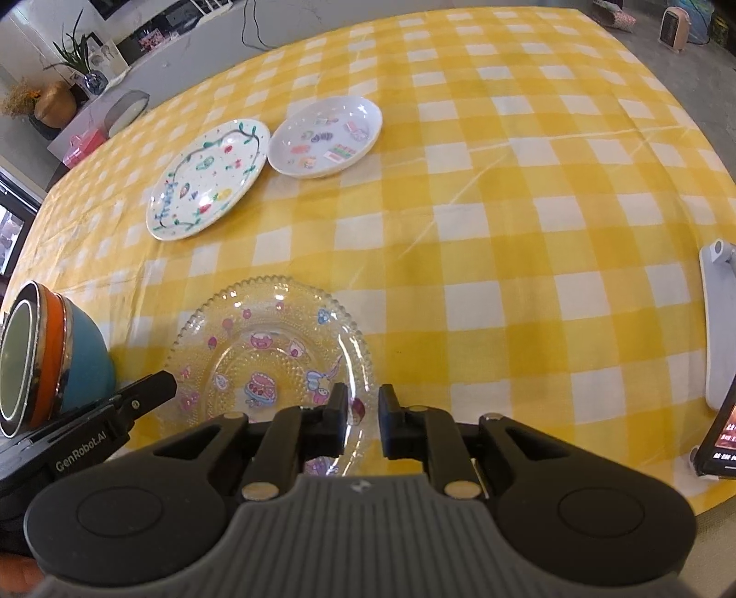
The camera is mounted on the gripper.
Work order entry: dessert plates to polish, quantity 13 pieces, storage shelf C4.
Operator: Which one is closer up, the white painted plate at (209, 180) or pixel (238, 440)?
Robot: Pixel (238, 440)
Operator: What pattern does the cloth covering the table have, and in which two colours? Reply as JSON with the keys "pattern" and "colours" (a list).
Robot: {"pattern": "checked", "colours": ["yellow", "white"]}
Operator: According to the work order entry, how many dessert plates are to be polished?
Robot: The work order calls for 13 pieces to be polished.
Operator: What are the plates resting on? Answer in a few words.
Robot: A table covered with a cloth
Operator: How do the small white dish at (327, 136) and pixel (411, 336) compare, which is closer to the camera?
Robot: Pixel (411, 336)
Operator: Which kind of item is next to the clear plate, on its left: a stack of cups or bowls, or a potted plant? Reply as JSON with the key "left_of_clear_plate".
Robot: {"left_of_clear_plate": "stack of cups or bowls"}
